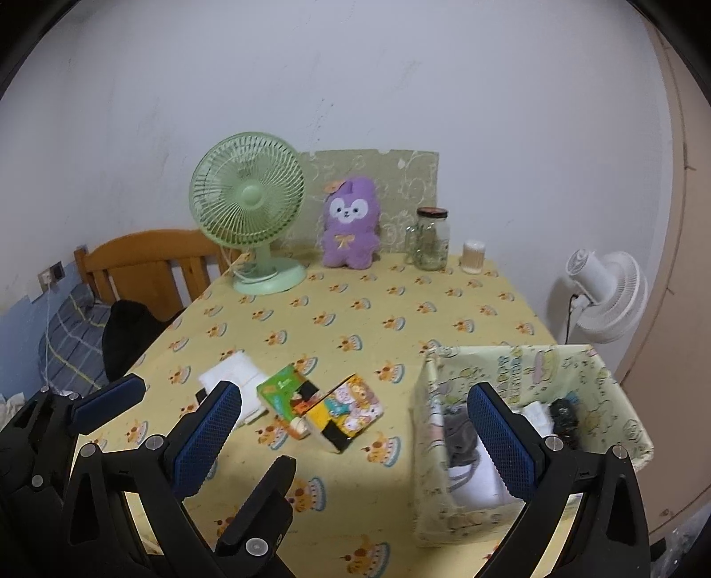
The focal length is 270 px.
Looking through the camera, point (164, 346) is about 38.9 cm away.
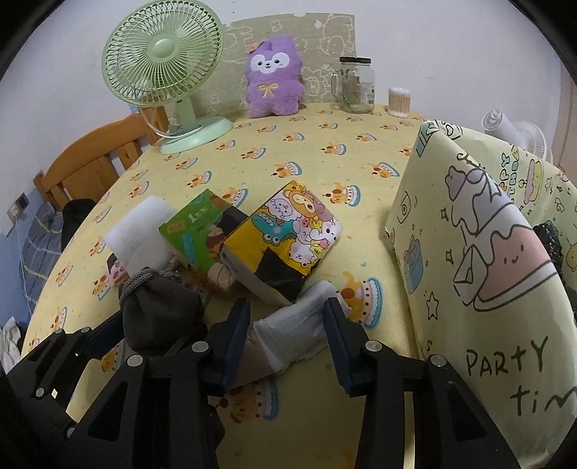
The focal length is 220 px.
Looking through the camera, point (372, 317) is about 12.6 cm away.
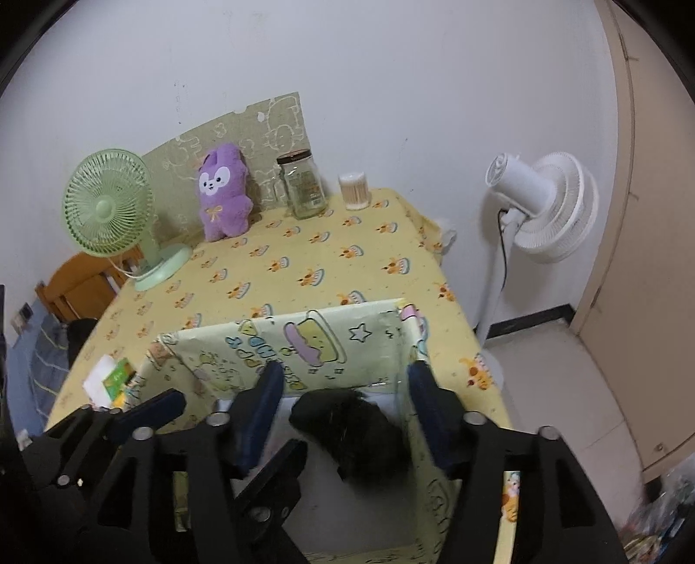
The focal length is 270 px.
Looking through the camera, point (339, 258) is about 39.1 cm away.
